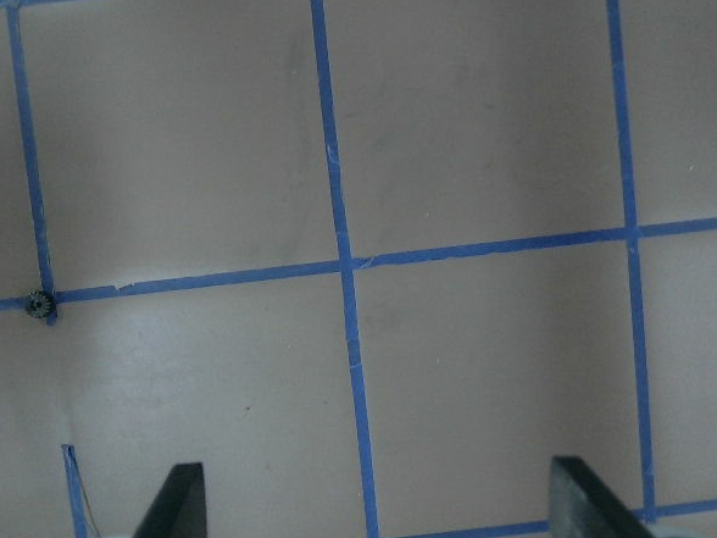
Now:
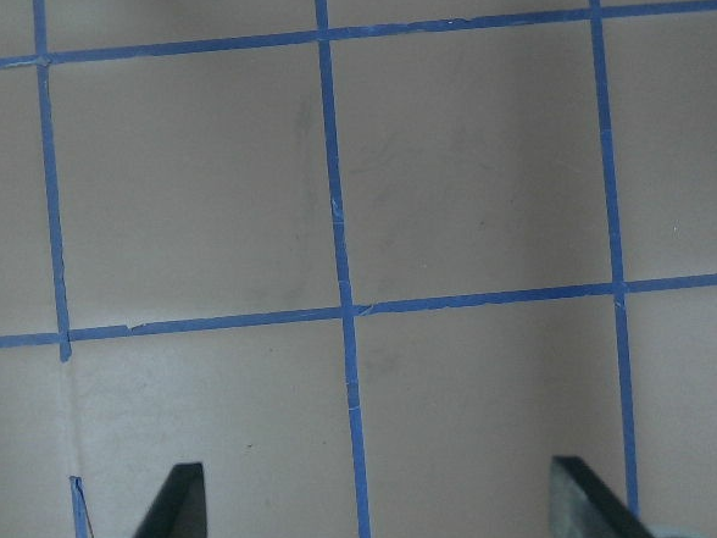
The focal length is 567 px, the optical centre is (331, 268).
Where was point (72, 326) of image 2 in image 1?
[58, 288]
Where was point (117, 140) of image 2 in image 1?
[95, 88]
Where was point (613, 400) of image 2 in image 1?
[627, 351]
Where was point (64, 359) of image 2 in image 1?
[50, 322]
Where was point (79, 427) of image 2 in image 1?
[69, 393]
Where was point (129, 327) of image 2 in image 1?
[118, 287]
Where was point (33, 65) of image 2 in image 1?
[2, 7]
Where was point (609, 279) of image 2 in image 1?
[621, 224]
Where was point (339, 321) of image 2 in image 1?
[338, 275]
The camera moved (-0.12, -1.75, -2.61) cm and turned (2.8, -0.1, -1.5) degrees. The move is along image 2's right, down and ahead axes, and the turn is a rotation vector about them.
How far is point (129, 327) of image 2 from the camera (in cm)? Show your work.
Match in image 1: (118, 287)
Lens distortion: small
Without the rotation = (118, 287) rotated by (-2.8, 0.1, 1.5) degrees = (118, 309)
Disparity in y = 309 - 327 = -18 px
Pixels from centre = 309 - 268 = 41 px
Depth = (focal length × move down - pixels from centre × move ahead) / disparity = (567 × (-1.75) - 41 × (-2.61)) / (-18) = (-992.25 - (-107.01)) / (-18) = -885.24 / (-18) = 49.2 cm
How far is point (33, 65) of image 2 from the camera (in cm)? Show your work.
Match in image 1: (2, 7)
Lens distortion: small
Without the rotation = (2, 7) rotated by (-2.8, 0.1, 1.5) degrees = (17, 32)
Disparity in y = 32 - 65 = -33 px
Pixels from centre = 32 - 268 = -236 px
Depth = (focal length × move down - pixels from centre × move ahead) / disparity = (567 × (-1.75) - (-236) × (-2.61)) / (-33) = (-992.25 - 615.96) / (-33) = -1608.21 / (-33) = 48.7 cm
